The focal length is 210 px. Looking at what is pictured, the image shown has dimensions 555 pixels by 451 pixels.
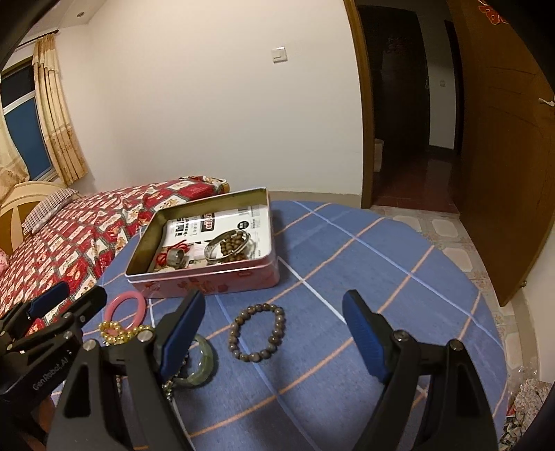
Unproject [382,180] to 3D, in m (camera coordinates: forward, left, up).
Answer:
(1.636, -0.976, 0.490)

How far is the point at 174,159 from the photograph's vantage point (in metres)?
1.604

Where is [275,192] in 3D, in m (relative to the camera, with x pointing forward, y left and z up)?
(1.527, -0.031, 0.326)

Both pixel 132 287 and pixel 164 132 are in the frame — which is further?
pixel 164 132

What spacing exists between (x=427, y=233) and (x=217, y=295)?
129.9 centimetres

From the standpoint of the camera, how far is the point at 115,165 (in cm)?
181.8

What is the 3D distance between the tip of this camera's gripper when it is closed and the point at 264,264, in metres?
0.085

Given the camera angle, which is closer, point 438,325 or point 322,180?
point 438,325

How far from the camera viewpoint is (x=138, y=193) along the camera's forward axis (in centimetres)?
65.4

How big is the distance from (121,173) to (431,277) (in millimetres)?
2679

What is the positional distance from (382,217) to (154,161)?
1996mm

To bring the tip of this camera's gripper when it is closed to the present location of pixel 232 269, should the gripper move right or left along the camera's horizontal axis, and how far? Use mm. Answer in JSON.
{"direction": "left", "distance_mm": 41}

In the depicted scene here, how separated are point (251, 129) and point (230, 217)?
3.724 feet

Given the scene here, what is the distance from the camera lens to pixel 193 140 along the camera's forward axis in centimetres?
143.1

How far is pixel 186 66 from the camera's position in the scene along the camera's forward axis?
3.423ft

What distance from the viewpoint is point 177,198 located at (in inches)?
19.90

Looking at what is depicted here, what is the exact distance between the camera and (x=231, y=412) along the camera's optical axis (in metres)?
0.131

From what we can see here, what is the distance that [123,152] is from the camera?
1.715 m

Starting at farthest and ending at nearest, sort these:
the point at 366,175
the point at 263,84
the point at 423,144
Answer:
the point at 423,144, the point at 366,175, the point at 263,84

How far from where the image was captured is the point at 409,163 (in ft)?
6.186

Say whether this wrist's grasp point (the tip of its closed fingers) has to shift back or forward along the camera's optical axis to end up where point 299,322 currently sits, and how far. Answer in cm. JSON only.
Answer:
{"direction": "forward", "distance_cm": 6.6}

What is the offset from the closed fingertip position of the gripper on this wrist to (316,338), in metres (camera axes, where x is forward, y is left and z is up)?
(0.048, -0.041, -0.057)

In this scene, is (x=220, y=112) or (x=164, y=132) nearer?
(x=220, y=112)

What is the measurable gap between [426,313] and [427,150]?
300.9 centimetres

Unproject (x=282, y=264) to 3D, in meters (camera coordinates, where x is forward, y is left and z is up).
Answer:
(0.260, -0.014, -0.034)

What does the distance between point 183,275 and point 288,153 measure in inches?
49.18

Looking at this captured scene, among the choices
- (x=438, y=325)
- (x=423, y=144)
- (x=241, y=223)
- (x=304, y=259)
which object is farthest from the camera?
(x=423, y=144)
